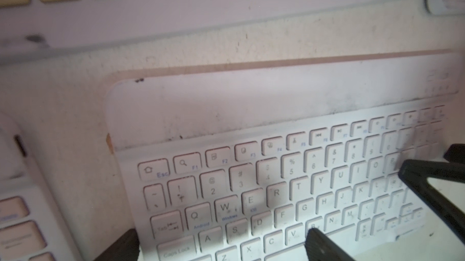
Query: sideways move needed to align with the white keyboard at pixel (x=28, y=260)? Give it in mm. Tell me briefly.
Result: 91 mm left or so.
